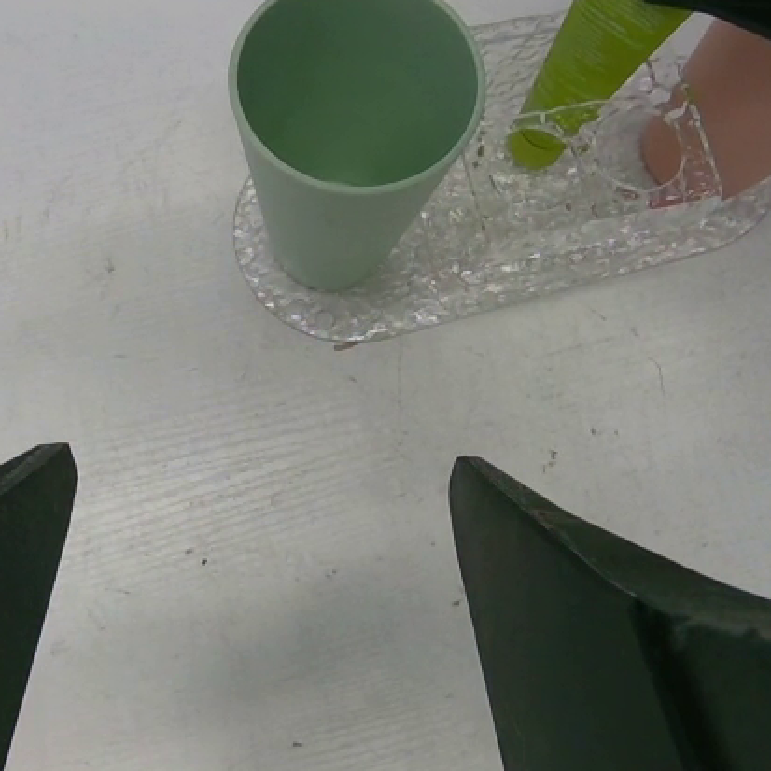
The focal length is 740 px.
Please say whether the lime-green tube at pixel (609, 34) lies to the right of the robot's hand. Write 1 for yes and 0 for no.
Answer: 1
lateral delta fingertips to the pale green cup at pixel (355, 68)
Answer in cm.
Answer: 3.1 centimetres right
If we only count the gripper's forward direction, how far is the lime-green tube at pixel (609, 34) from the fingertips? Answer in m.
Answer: 0.198 metres
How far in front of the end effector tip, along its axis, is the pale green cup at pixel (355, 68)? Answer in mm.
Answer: 205 millimetres
